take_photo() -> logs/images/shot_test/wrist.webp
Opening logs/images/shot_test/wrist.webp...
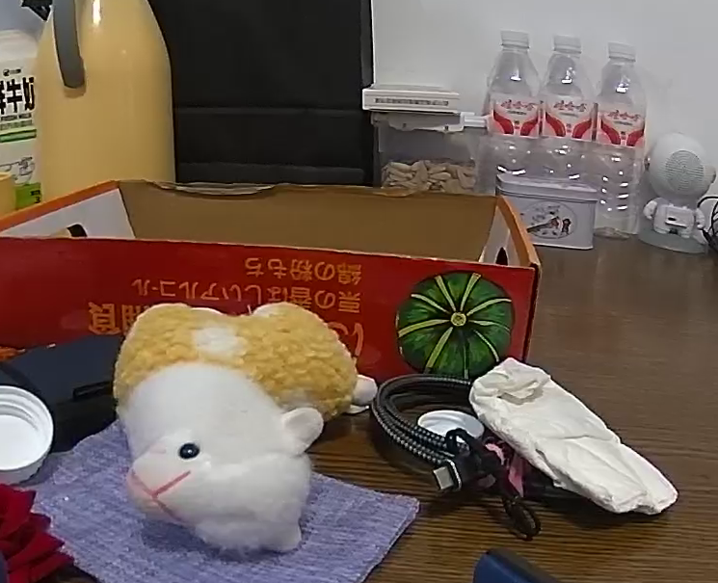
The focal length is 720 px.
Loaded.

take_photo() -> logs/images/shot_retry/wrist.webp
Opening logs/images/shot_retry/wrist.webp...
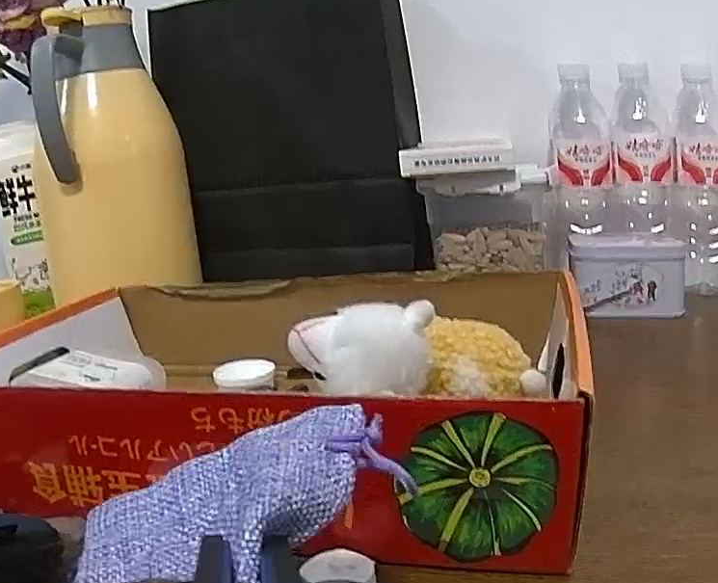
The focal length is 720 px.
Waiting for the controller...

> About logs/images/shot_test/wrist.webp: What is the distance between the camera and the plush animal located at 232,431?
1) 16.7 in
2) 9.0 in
2) 9.0 in
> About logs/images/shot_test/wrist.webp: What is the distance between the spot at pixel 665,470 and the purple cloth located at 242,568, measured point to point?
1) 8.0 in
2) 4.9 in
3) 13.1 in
1) 8.0 in
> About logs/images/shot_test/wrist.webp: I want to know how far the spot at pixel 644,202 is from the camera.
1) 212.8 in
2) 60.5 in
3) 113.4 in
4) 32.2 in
4) 32.2 in
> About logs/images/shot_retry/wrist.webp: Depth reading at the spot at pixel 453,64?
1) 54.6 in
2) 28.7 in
2) 28.7 in
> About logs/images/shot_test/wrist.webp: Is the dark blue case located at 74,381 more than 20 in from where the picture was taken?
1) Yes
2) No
2) No
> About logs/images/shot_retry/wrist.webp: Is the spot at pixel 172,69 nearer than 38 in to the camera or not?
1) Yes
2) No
1) Yes
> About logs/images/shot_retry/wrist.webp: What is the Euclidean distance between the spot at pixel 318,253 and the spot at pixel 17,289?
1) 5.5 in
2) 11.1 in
2) 11.1 in
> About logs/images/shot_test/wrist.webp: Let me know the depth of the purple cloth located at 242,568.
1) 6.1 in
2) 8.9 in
2) 8.9 in
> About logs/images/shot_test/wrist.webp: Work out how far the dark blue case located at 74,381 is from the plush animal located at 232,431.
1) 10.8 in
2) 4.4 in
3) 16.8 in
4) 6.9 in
2) 4.4 in
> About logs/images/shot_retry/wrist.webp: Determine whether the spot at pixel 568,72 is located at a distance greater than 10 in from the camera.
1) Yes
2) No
1) Yes
